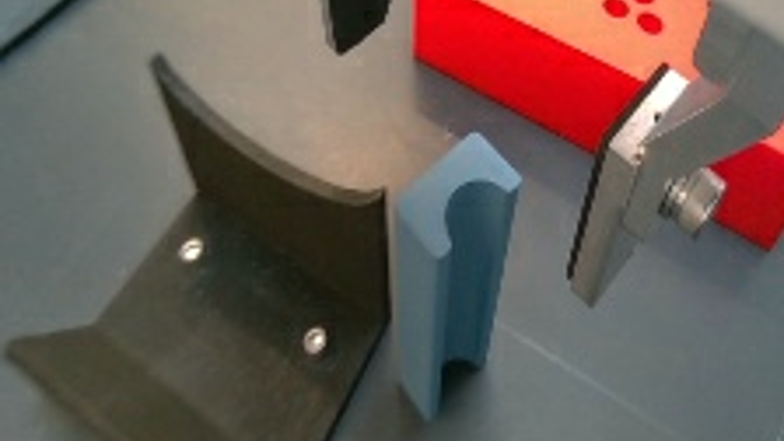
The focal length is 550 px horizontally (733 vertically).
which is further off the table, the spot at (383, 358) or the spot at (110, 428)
The spot at (110, 428) is higher.
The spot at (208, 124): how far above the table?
Its height is 6.0 centimeters.
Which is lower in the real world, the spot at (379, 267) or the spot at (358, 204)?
It's the spot at (379, 267).
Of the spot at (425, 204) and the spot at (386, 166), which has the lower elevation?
The spot at (386, 166) is lower.
